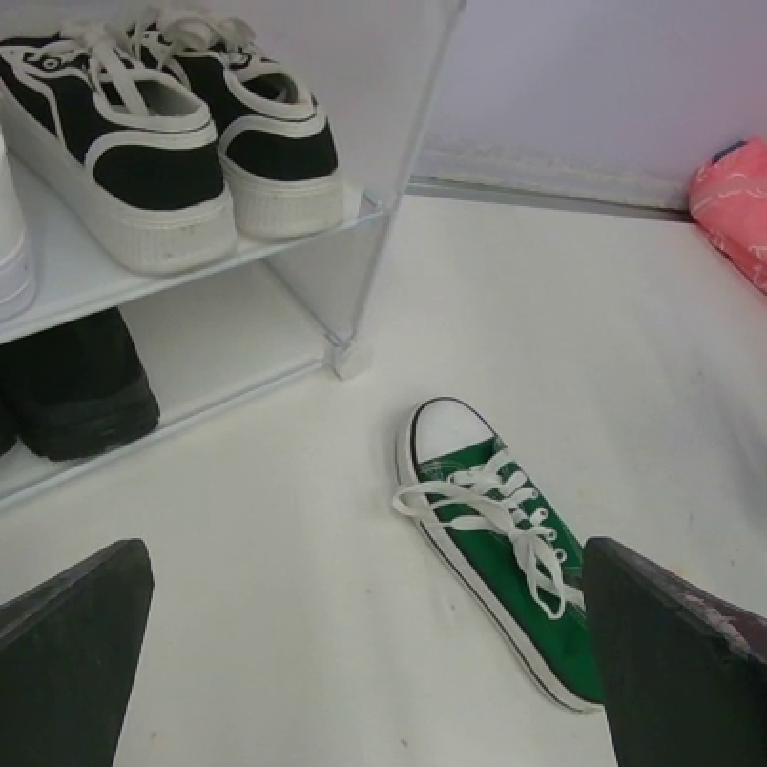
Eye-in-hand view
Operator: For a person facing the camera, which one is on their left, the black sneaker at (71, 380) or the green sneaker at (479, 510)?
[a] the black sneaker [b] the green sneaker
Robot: [b] the green sneaker
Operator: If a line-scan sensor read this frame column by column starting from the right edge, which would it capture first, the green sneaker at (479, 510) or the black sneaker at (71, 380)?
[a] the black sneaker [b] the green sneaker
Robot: [b] the green sneaker
